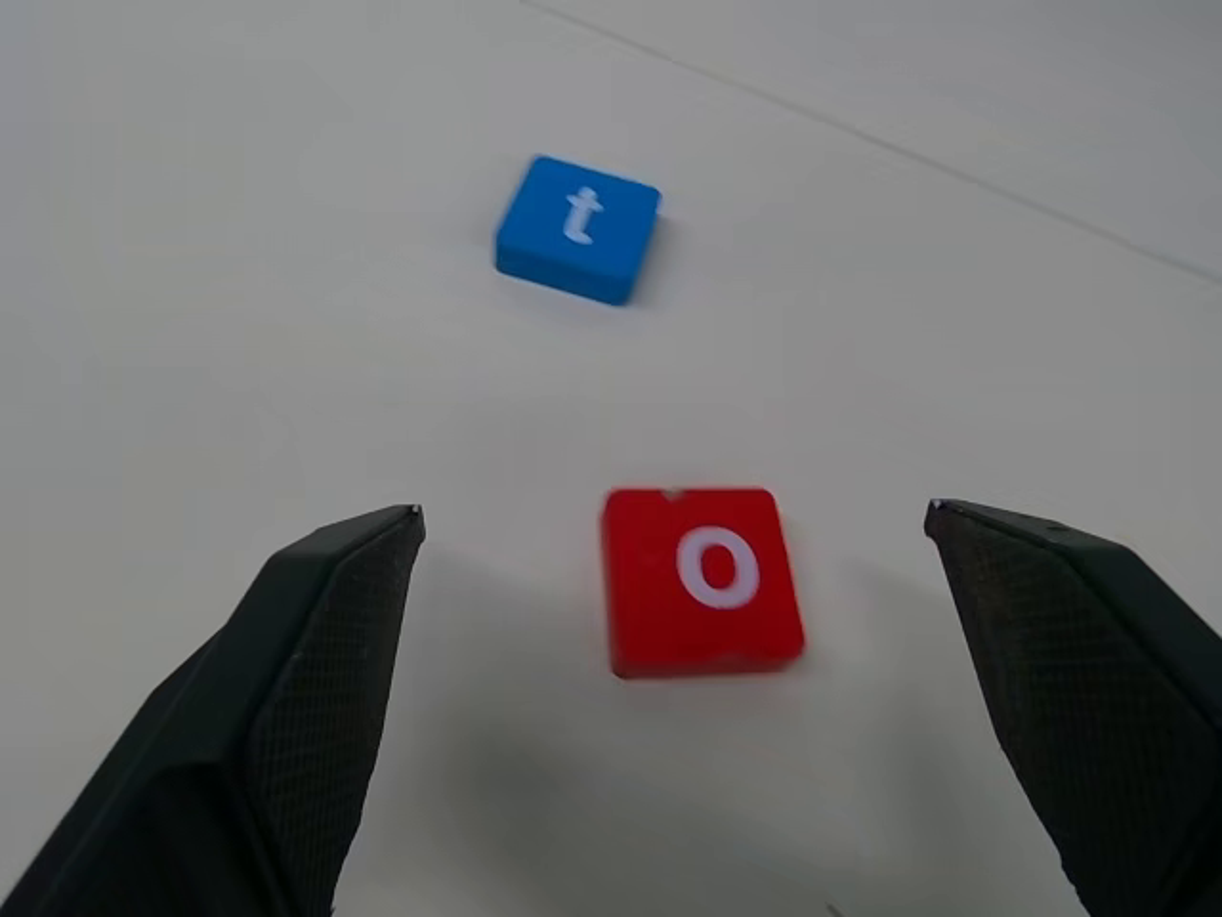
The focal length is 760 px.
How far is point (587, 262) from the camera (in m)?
0.167
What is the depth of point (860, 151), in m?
0.221
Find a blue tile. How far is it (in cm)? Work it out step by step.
Position in the image: (575, 234)
Edges: (510, 210), (645, 249)
Span in the image = √((645 - 510)² + (249 - 210)²) = 141 px
Real span ≈ 3.2 cm
Depth = focal length · real span / span in the image = 760 · 3.2 / 141 = 17.2 cm
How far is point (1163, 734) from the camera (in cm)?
6.1
